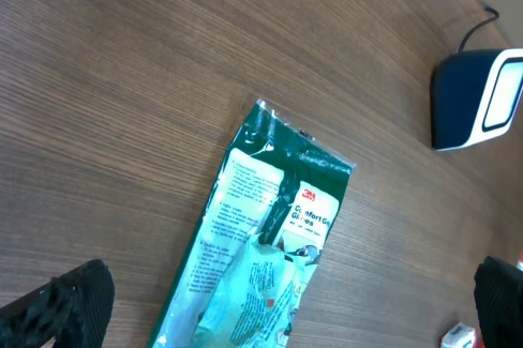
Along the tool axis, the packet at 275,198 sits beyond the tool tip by 18.4 centimetres.
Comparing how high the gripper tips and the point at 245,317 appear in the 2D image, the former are higher.
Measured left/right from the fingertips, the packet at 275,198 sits 1.6 centimetres left.
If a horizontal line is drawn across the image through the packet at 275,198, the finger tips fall below it.
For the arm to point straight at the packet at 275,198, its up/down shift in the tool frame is 9.3 centimetres down.
